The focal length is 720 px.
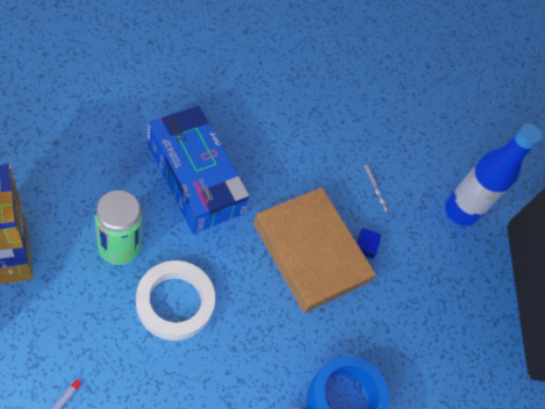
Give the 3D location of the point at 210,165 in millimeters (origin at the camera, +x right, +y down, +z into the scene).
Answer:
(-93, -59, 1075)

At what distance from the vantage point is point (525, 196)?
1.230 metres

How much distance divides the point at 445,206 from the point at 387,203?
0.322 ft

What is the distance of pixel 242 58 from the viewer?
126.3cm

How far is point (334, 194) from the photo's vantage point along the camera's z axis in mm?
1166

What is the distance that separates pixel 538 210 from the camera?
1100 mm

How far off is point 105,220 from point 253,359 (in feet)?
0.947

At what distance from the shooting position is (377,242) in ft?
3.664

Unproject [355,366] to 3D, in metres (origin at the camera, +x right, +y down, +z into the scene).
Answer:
(0.113, 0.222, 0.988)

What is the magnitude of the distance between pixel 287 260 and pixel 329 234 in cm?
8.2

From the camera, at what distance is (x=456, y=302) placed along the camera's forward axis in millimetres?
1114

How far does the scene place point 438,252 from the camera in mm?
1150

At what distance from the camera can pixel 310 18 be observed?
52.57 inches

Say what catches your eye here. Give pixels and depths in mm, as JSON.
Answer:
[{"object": "box", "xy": [313, 249], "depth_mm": 1074}]
